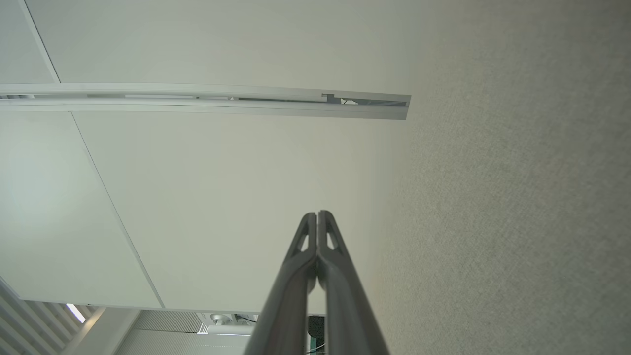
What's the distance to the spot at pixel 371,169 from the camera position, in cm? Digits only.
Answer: 79.7
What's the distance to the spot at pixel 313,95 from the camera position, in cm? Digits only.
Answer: 69.0
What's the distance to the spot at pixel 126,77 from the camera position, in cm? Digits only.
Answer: 66.1
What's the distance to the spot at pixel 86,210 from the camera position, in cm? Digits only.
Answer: 90.5
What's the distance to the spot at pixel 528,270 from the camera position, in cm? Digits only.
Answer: 15.1
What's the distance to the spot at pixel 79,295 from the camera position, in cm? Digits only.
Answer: 119.2
